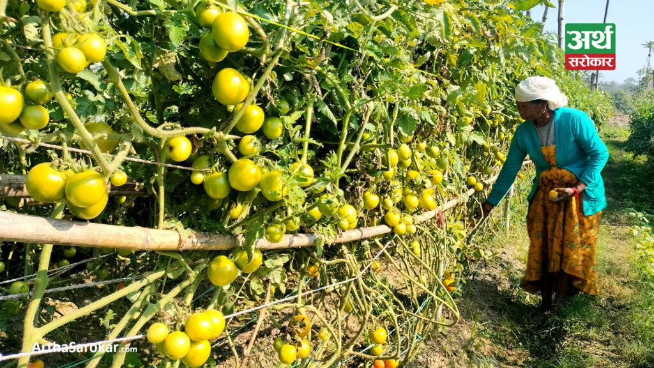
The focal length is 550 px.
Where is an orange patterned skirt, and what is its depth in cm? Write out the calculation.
Position in the image: (560, 236)
Edges: (550, 145), (566, 292)
Apparent size = sqrt((566 - 550)**2 + (292 - 145)**2) = 148 px
Real size ~ 91.4 cm
Distance = focal length * real size / apparent size = 550 * 91.4 / 148 = 339.7 cm
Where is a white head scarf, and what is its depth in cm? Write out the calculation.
Position in the image: (541, 92)
Edges: (515, 87), (567, 98)
Apparent size = sqrt((567 - 515)**2 + (98 - 87)**2) = 53 px
Real size ~ 30.4 cm
Distance = focal length * real size / apparent size = 550 * 30.4 / 53 = 315.5 cm
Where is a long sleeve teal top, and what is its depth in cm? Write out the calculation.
Position in the image: (568, 157)
Edges: (504, 162), (607, 153)
Apparent size = sqrt((607 - 504)**2 + (162 - 153)**2) = 103 px
Real size ~ 61.2 cm
Distance = focal length * real size / apparent size = 550 * 61.2 / 103 = 326.8 cm
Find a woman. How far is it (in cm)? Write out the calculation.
Position in the image: (564, 177)
Edges: (547, 78), (564, 298)
Apparent size = sqrt((564 - 547)**2 + (298 - 78)**2) = 221 px
Real size ~ 134.1 cm
Distance = focal length * real size / apparent size = 550 * 134.1 / 221 = 333.7 cm
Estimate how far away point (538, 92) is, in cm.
312.3
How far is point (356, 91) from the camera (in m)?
2.121
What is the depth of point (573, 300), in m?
3.535
